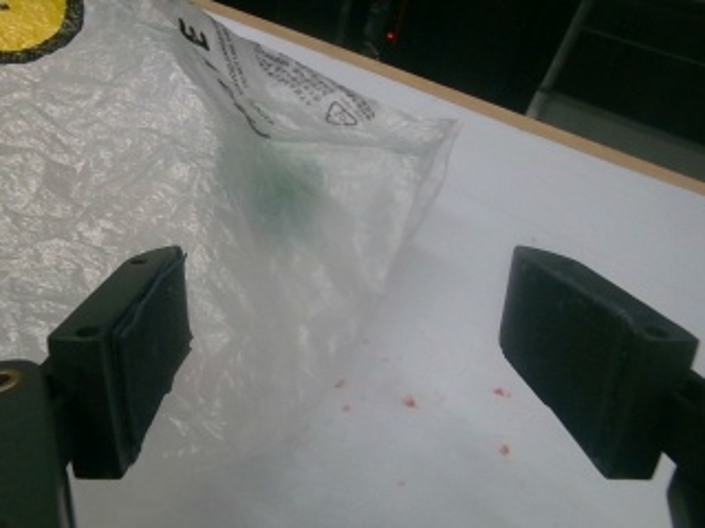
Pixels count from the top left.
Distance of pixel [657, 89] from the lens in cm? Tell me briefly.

Pixel [657, 89] has a depth from the camera of 144 cm.

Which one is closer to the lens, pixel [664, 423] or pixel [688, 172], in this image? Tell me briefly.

For pixel [664, 423] versus pixel [688, 172], closer to the camera is pixel [664, 423].

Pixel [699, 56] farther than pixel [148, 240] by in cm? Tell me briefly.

From the viewpoint, pixel [699, 56] is farther than pixel [148, 240] by approximately 114 cm.

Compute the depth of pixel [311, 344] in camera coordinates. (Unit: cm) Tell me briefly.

From the lens, pixel [311, 344] is about 19 cm away.

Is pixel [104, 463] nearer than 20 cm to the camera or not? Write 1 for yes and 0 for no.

1

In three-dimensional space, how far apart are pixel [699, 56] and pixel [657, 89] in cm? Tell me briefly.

Measured point to point, pixel [699, 56] and pixel [657, 89] are 11 cm apart.

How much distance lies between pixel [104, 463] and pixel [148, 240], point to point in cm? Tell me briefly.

The vector from pixel [104, 463] to pixel [148, 240] has a length of 16 cm.

